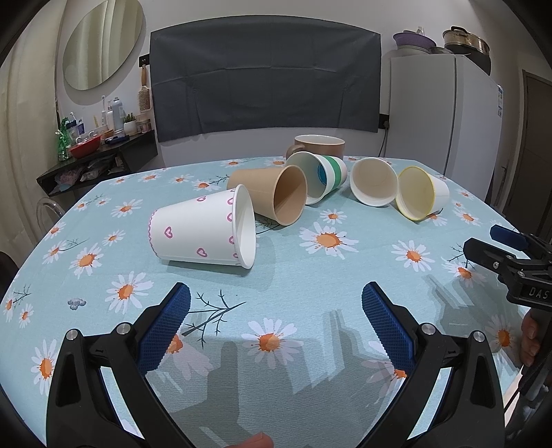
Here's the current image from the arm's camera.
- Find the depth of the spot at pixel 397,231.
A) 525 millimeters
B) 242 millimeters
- B)
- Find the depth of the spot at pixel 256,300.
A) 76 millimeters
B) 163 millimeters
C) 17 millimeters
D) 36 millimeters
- B)
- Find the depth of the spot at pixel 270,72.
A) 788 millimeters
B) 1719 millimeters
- A)
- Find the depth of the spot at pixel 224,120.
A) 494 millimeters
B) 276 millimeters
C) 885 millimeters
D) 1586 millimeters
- C)
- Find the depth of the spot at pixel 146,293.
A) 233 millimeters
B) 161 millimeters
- B)
